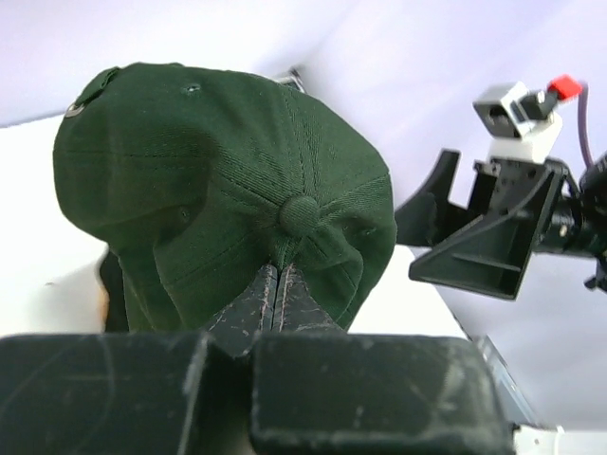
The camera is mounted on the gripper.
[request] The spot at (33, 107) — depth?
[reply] 46.3cm
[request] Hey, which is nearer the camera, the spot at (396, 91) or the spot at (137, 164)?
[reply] The spot at (137, 164)
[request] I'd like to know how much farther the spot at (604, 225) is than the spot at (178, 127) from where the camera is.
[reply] 17.3cm
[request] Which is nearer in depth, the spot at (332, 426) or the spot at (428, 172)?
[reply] The spot at (332, 426)
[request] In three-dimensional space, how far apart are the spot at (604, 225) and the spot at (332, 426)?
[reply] 38.3cm
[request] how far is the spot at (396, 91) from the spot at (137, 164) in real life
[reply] 69.3cm
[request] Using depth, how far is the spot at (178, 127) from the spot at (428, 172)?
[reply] 71.0cm
